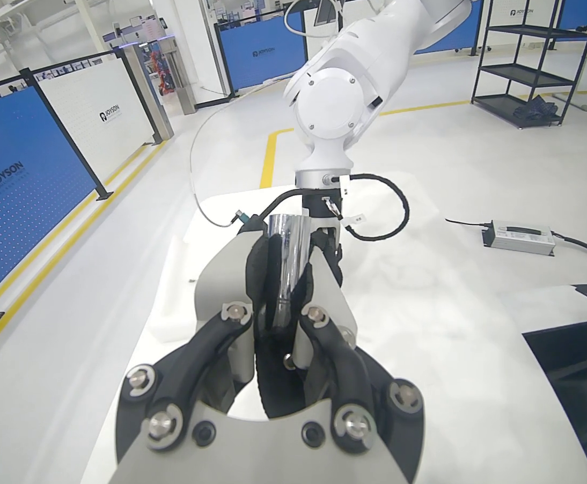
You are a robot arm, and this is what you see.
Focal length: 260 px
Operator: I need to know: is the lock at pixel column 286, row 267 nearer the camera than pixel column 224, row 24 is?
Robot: Yes.
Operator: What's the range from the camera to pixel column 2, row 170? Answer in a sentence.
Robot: The depth is 1.48m.
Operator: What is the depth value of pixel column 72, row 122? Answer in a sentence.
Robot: It's 2.12m away.
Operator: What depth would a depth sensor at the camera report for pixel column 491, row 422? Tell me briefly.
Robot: Somewhere near 0.29m.
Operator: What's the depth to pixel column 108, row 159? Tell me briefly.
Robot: Roughly 2.59m.
